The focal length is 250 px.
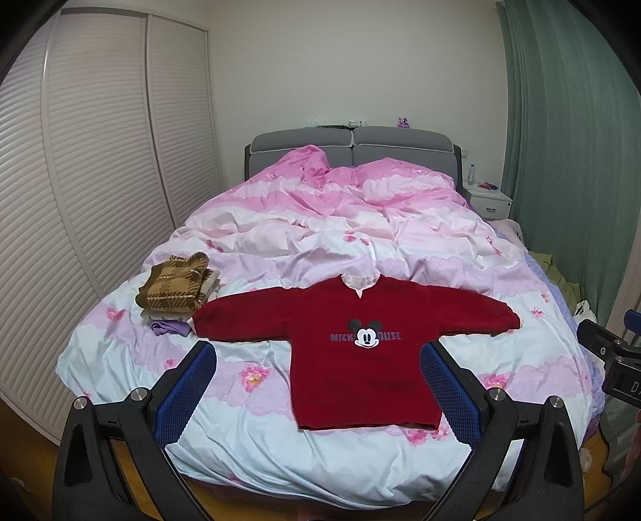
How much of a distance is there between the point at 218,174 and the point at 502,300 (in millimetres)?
2686

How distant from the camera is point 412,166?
1.240m

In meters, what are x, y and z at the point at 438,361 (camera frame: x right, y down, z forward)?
(0.052, 0.038, 0.094)

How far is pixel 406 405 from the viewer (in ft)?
1.400

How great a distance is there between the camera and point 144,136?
4.032 feet

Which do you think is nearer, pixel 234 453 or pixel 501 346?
pixel 234 453

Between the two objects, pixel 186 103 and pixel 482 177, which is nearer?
pixel 186 103

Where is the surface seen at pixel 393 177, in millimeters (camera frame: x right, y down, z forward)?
(371, -471, 1120)

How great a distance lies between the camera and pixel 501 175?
1856 mm

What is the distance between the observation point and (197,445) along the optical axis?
35.6 cm

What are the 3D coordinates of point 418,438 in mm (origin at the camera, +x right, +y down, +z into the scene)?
(192, 316, 367)

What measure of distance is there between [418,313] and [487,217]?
6.295 feet

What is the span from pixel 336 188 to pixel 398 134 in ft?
3.751

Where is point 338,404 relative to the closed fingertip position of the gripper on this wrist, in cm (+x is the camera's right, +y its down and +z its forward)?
(4.0, 22.9, 31.6)

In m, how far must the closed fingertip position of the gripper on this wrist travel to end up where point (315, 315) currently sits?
0.500

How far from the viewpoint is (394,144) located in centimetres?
179.4

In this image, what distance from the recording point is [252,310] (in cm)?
63.3

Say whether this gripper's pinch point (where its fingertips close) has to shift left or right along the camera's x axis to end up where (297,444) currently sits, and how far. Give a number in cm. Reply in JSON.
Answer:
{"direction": "left", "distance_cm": 3.8}

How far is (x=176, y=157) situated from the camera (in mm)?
1659

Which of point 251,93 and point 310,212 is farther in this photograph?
point 251,93

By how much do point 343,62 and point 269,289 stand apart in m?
2.169

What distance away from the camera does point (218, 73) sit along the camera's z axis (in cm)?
172.4

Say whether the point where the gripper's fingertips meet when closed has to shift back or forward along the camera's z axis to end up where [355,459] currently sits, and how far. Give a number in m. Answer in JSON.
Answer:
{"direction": "forward", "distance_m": 0.216}

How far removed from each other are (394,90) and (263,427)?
8.019ft

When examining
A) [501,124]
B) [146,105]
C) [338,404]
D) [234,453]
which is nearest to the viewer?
[234,453]

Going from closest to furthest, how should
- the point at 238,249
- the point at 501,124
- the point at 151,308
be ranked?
the point at 151,308 < the point at 238,249 < the point at 501,124

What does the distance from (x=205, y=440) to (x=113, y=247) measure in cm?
142.6
